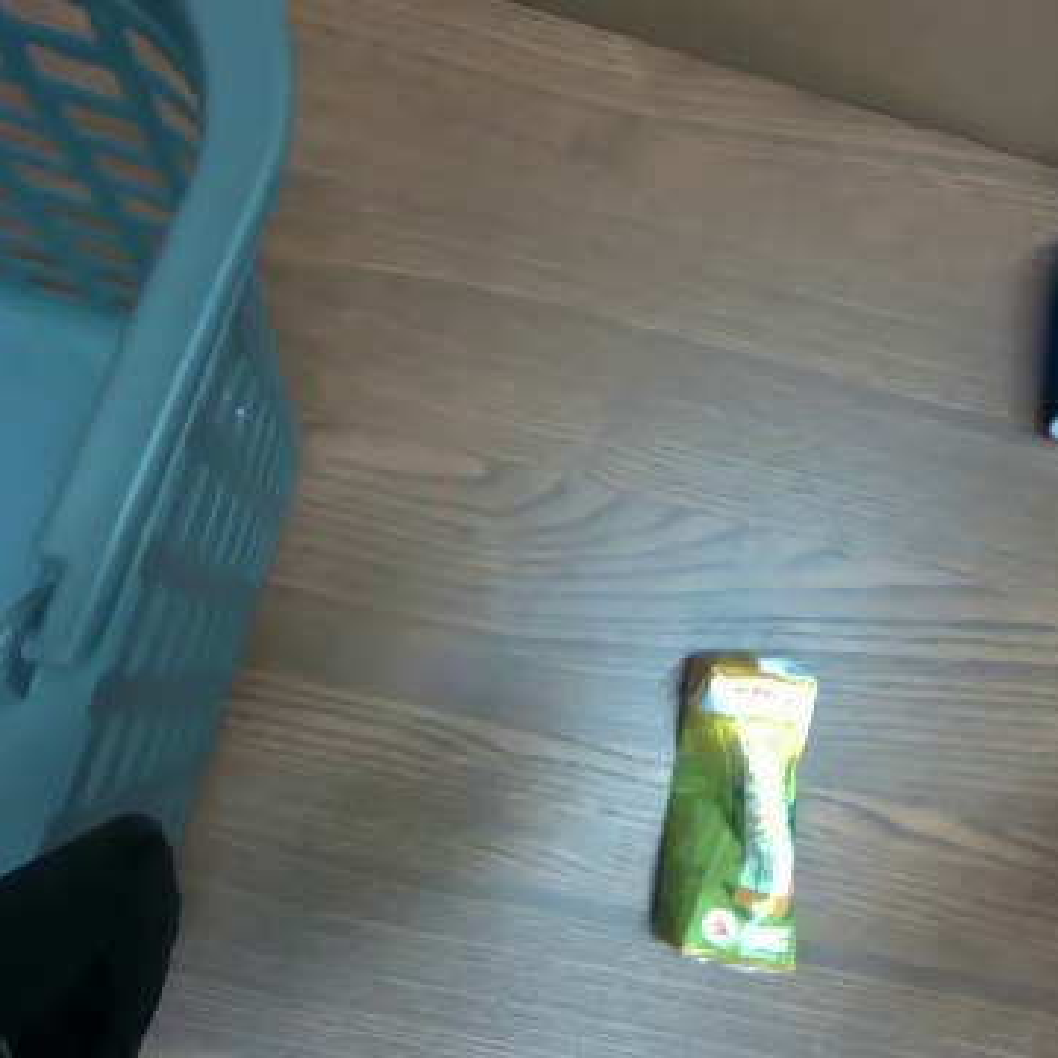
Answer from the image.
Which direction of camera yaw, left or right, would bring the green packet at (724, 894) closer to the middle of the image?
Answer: right
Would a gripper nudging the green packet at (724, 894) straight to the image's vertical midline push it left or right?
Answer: left
